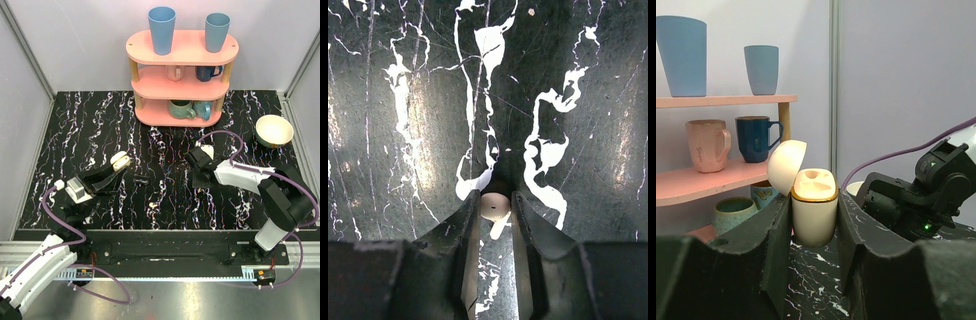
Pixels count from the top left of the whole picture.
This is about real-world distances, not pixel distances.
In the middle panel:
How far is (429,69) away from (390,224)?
0.098 m

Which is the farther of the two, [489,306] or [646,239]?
[489,306]

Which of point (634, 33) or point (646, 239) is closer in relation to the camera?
point (634, 33)

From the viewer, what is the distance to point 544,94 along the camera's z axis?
0.128 meters

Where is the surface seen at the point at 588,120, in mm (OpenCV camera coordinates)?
(51, -20, 131)

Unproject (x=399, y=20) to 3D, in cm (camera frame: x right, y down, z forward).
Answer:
(-4.0, -6.4, 12.0)

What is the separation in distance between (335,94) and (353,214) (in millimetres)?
73

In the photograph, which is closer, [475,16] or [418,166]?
[475,16]

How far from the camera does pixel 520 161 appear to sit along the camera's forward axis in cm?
14.3

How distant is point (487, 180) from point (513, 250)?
0.173 ft

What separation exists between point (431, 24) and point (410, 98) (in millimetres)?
36

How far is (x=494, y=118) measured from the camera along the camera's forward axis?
135 mm

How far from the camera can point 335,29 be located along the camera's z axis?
0.124 m

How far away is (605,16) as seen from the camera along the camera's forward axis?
0.371 ft

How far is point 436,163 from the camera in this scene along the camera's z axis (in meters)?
0.147

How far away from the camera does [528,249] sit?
78mm

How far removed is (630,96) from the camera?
12.5 cm
